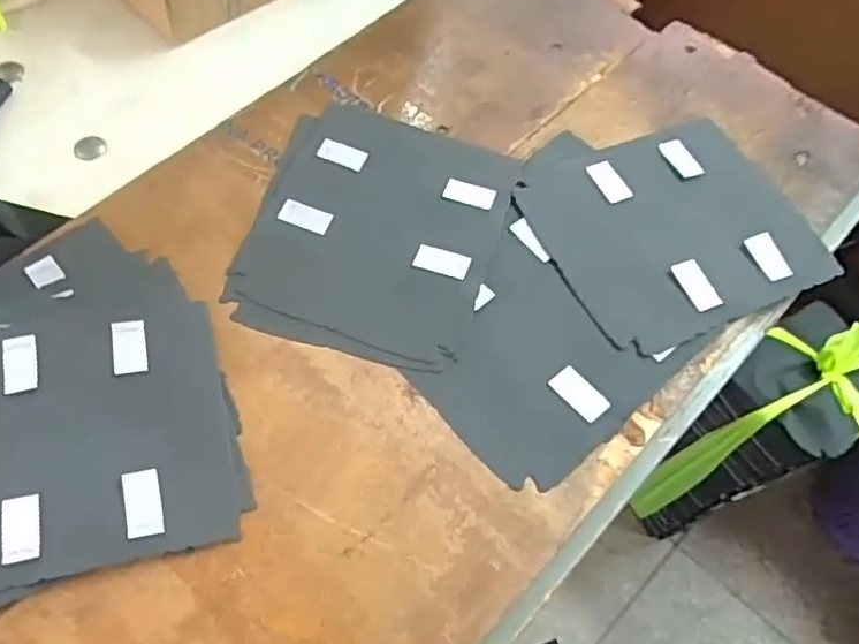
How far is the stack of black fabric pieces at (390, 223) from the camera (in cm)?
49.1
